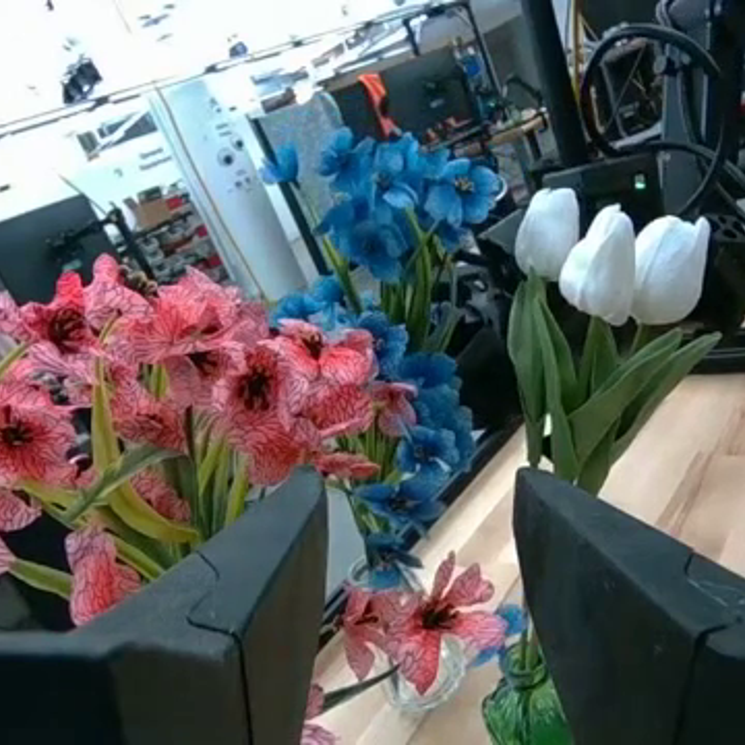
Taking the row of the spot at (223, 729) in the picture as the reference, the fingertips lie above it.
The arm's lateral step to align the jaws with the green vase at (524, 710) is 3.2 inches to the right.
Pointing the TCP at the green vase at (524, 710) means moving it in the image down.
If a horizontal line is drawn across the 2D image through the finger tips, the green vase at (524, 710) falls below it.
